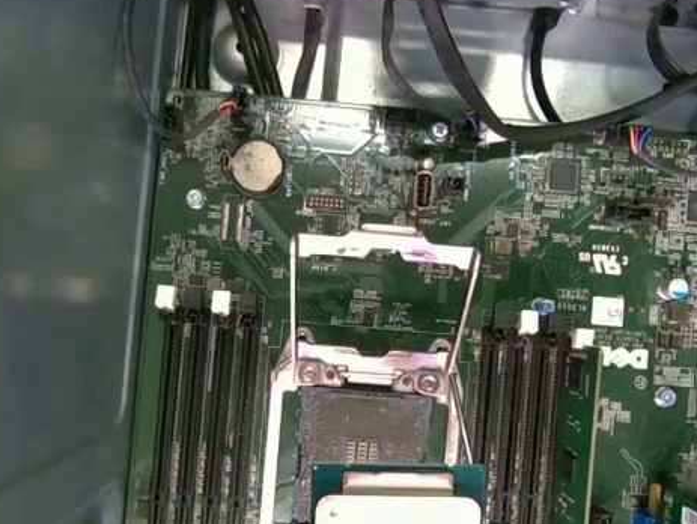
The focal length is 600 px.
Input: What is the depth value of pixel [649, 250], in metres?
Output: About 0.24 metres.
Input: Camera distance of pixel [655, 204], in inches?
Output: About 9 inches.
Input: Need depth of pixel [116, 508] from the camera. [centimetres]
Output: About 23 centimetres.
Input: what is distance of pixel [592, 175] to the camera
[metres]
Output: About 0.24 metres.
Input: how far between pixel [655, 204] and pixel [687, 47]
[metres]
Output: About 0.08 metres.
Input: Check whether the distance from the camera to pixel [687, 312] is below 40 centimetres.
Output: Yes.
